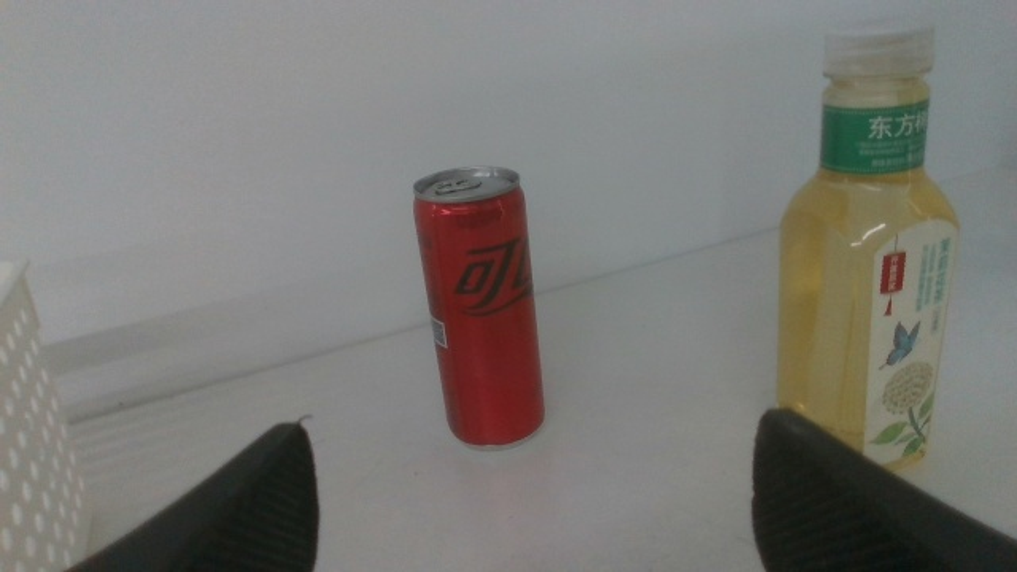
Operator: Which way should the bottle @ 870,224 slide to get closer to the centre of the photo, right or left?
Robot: Left.
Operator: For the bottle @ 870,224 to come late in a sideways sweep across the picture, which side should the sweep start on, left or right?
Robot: Left.
